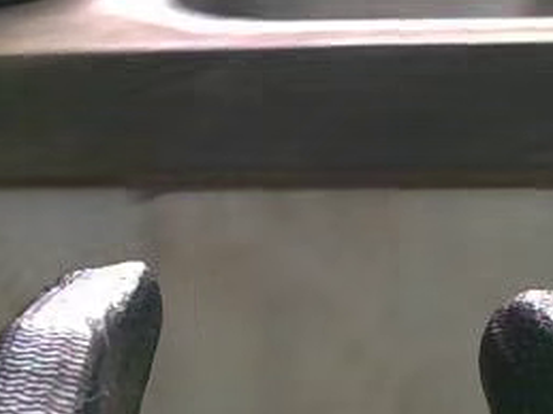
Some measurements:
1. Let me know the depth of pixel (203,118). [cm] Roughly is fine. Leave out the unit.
49
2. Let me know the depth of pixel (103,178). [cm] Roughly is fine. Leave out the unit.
51
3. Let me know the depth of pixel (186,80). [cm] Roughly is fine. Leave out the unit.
48
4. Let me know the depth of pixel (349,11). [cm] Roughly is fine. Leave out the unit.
94
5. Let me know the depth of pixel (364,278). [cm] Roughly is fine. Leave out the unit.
55
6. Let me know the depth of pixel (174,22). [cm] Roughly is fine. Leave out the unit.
53
